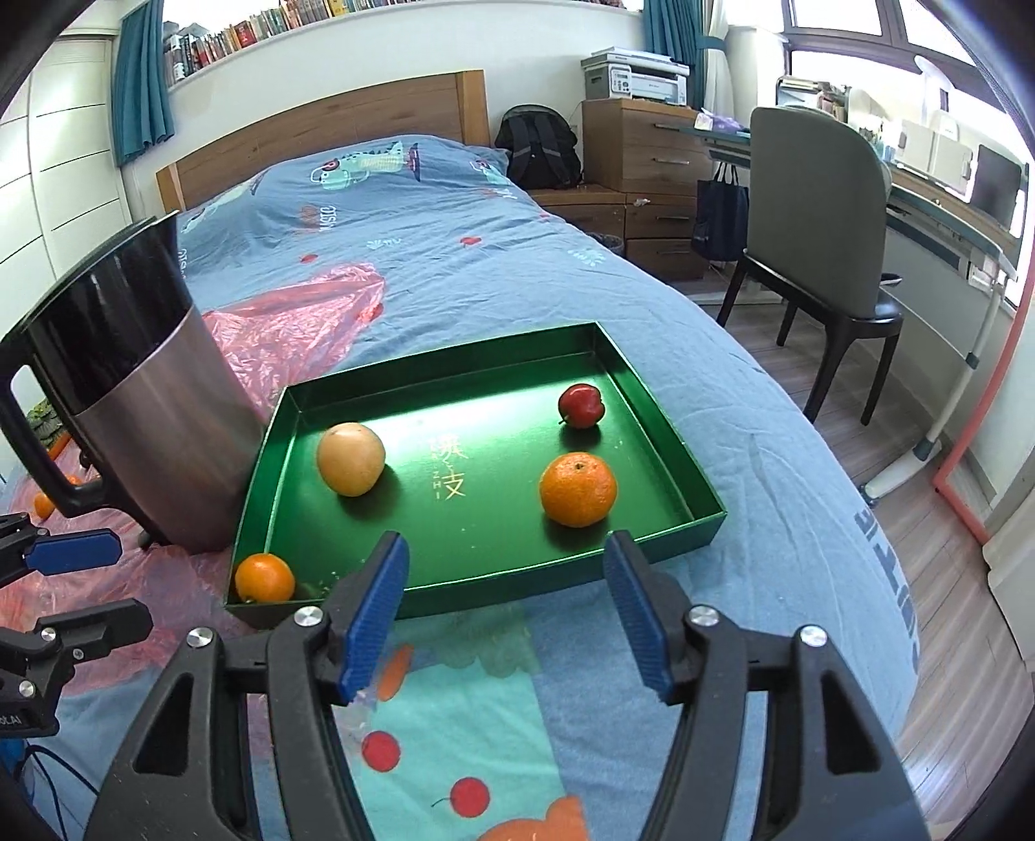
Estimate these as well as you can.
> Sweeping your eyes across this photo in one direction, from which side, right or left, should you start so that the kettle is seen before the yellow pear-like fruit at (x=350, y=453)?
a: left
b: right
a: left
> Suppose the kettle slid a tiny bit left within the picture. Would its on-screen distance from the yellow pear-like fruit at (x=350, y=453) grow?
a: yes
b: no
a: yes
